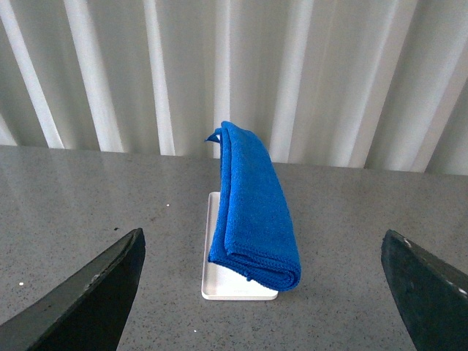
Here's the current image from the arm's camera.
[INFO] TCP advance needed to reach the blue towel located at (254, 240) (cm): 15.3
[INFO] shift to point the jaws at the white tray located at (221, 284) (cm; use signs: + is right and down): (-2.6, 26.9)
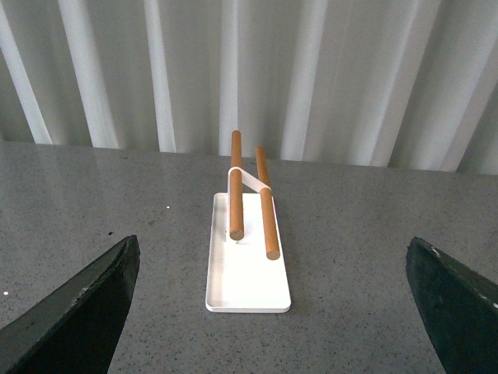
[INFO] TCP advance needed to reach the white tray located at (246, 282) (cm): 23.5
